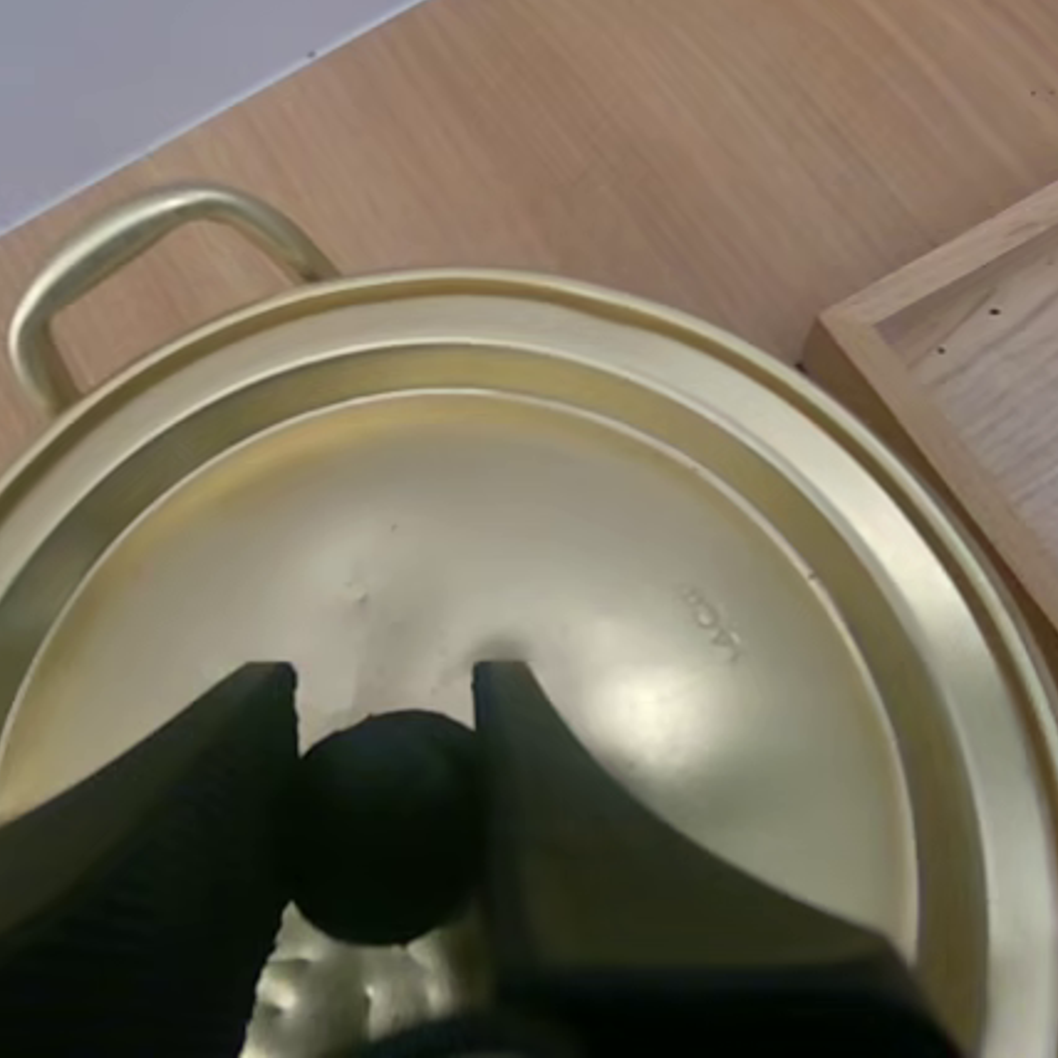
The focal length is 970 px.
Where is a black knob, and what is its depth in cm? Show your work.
Pixel: (390, 831)
Edges: (387, 714), (387, 945)
Size in the image = 945 - 714 = 231 px
Real size ≈ 2.5 cm
Distance from the camera = focal length × real size / size in the image = 970 × 2.5 / 231 = 10.5 cm
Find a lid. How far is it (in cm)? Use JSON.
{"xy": [695, 588], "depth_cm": 14.2}
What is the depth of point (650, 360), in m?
0.151
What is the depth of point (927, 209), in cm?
23.1
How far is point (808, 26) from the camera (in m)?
0.253
